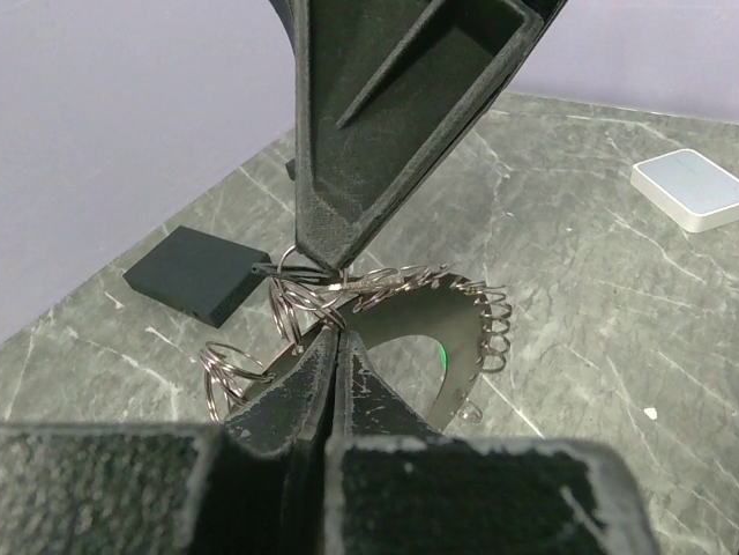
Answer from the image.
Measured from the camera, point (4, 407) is 51.6 cm away.
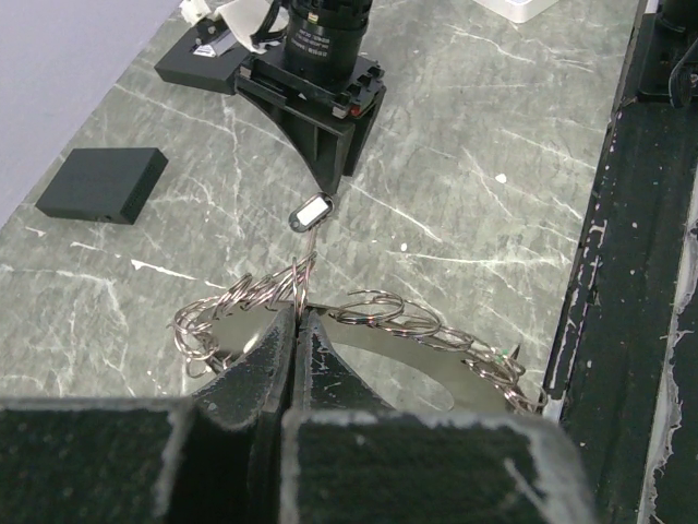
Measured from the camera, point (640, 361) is 31.8 cm away.
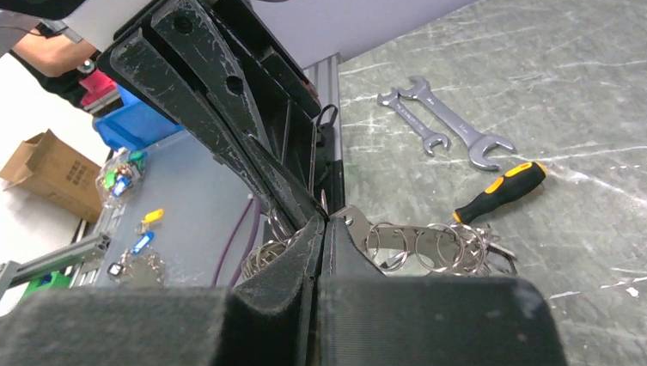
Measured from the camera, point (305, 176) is 20.8 cm away.
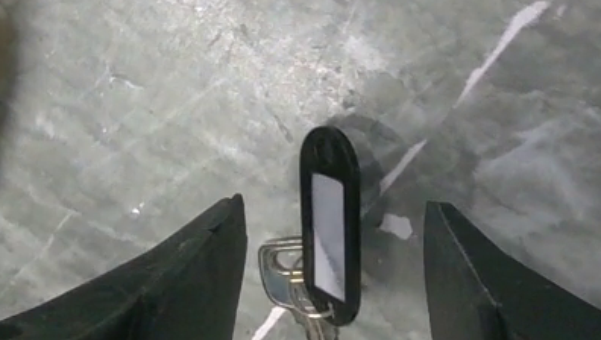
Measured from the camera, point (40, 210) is 20.6 cm away.
